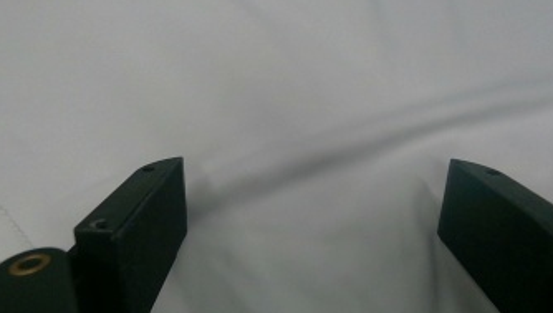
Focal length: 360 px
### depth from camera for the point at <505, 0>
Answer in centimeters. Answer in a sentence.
From the lens, the point at <505, 0> is about 15.5 centimeters away.

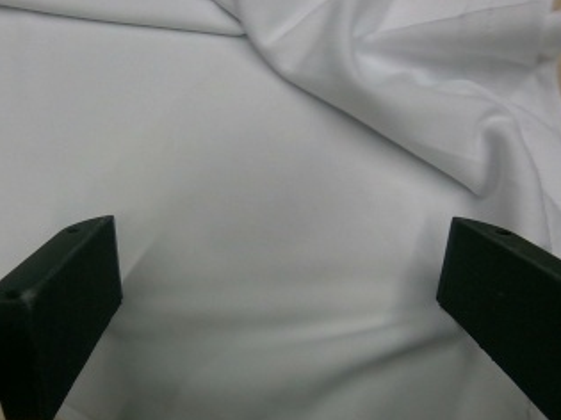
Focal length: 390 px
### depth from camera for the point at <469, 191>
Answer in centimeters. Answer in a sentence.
From the lens, the point at <469, 191> is about 12.1 centimeters away.

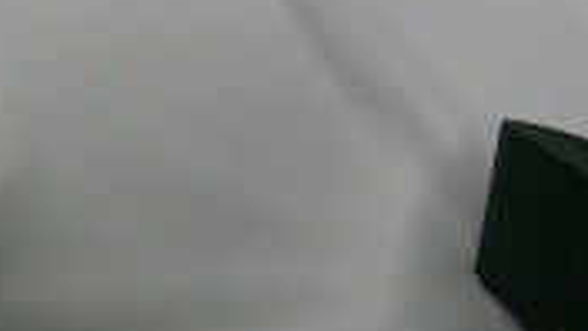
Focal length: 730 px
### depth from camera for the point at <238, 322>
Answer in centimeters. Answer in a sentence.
From the lens, the point at <238, 322> is about 10.2 centimeters away.

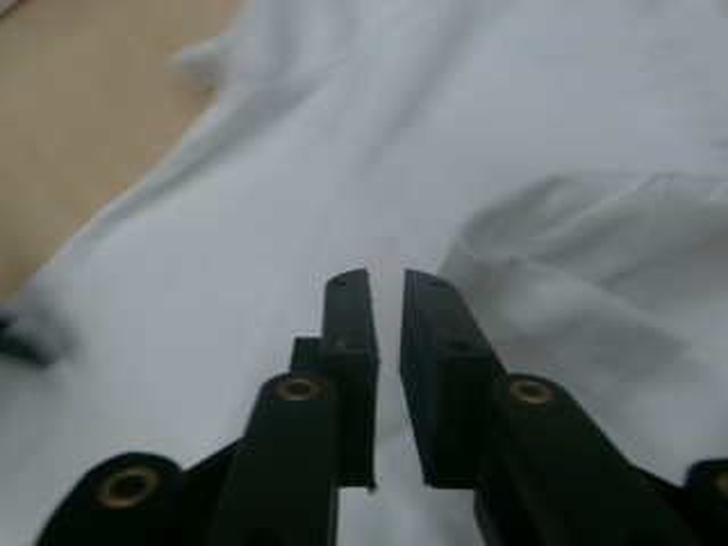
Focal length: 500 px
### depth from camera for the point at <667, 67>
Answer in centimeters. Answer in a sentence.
From the lens, the point at <667, 67> is about 19.0 centimeters away.

